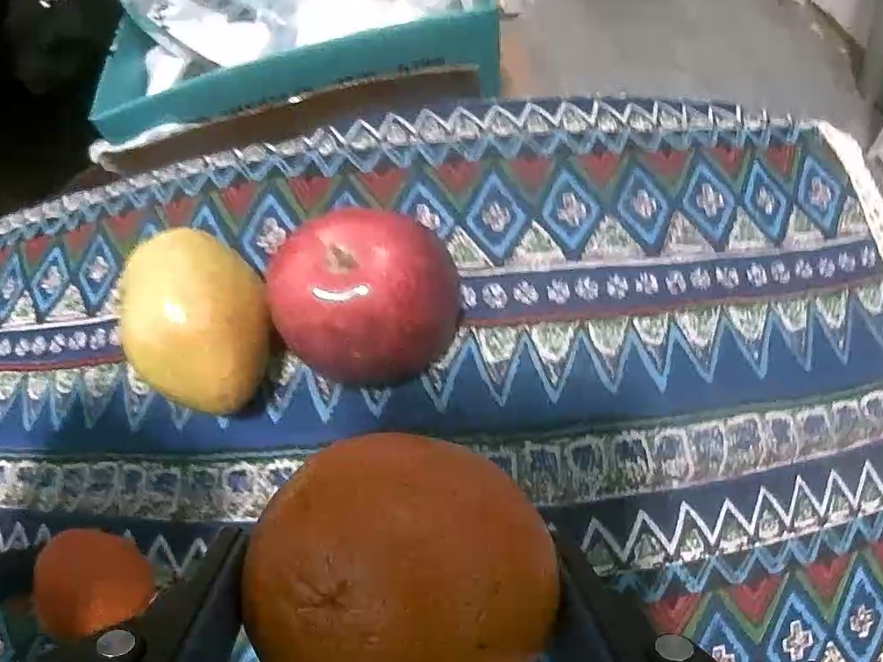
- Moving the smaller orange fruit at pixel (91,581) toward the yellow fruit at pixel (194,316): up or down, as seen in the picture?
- Up
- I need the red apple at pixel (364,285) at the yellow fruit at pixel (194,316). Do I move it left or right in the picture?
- Left
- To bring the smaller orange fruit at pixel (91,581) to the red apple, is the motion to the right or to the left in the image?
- Right
